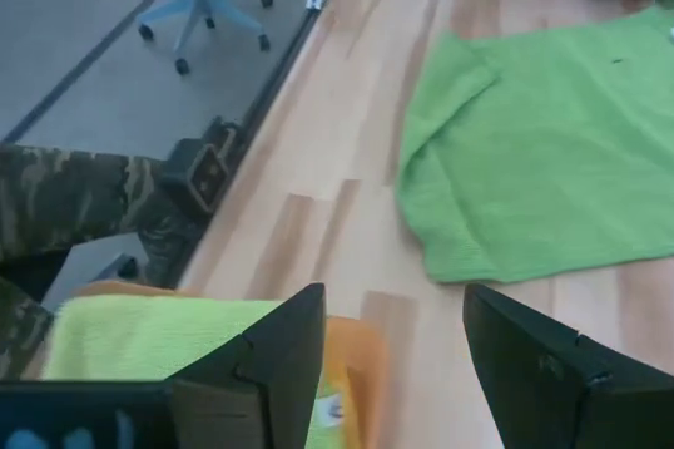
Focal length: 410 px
### For the cloth near x=578, y=156 to come late in a sideways sweep across the picture, which side should the sweep start on, left or right?
Left.

### Would turning the camera left reduce the error in centring the cloth near x=578, y=156?
No.

